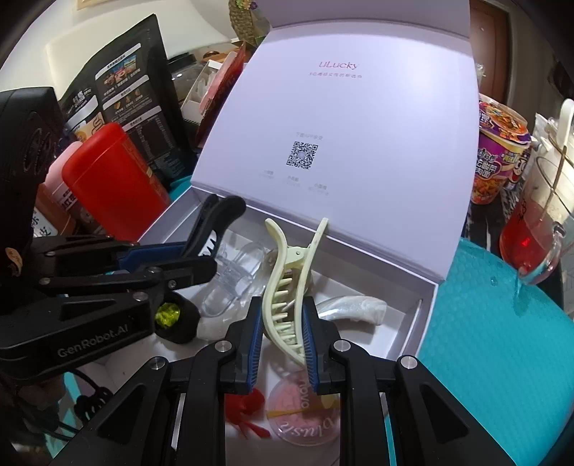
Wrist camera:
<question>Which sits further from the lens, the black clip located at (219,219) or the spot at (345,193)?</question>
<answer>the black clip located at (219,219)</answer>
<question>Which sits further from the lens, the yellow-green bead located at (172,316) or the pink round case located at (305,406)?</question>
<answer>the yellow-green bead</answer>
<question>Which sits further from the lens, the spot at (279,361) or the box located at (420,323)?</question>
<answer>the spot at (279,361)</answer>
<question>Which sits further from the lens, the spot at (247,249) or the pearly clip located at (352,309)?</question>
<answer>the spot at (247,249)</answer>
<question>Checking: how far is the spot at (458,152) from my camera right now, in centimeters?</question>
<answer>9.6 centimeters</answer>
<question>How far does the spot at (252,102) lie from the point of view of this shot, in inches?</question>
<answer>6.8 inches</answer>
